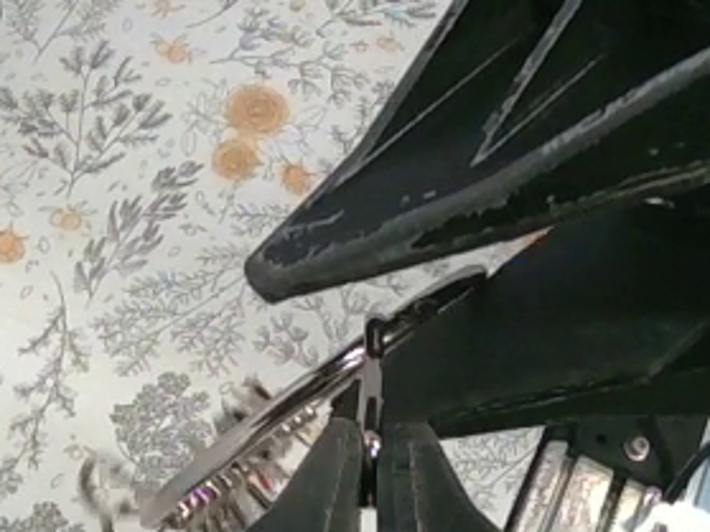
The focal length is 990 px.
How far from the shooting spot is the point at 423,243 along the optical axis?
0.14 metres

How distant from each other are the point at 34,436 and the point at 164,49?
0.27 m

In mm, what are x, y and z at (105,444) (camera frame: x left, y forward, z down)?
(130, 518, 94)

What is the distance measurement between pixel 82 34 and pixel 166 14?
5.6 cm

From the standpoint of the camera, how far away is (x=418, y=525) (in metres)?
0.10

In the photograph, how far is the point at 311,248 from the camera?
0.480 ft

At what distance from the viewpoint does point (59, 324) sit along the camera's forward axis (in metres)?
0.55

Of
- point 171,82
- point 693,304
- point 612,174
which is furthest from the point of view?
point 171,82

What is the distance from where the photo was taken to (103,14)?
2.153ft

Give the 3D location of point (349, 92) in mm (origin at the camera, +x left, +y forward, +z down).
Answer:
(3, 655, -112)

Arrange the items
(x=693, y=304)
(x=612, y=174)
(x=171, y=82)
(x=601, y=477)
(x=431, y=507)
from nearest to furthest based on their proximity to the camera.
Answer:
(x=431, y=507)
(x=612, y=174)
(x=693, y=304)
(x=601, y=477)
(x=171, y=82)

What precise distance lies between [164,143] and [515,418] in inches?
19.11

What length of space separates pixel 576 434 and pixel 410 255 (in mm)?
439

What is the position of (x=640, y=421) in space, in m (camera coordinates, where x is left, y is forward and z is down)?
(-0.163, 0.556, 0.089)

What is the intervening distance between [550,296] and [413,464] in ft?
0.21

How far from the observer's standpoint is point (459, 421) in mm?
160

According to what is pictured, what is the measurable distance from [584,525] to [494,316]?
0.40m

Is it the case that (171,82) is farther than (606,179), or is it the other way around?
(171,82)

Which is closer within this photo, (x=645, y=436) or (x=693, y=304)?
(x=693, y=304)

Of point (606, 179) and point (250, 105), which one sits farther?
point (250, 105)

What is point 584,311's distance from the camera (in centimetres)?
16.7

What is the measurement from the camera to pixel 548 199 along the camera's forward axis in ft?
0.45

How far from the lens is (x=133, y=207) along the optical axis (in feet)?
1.93
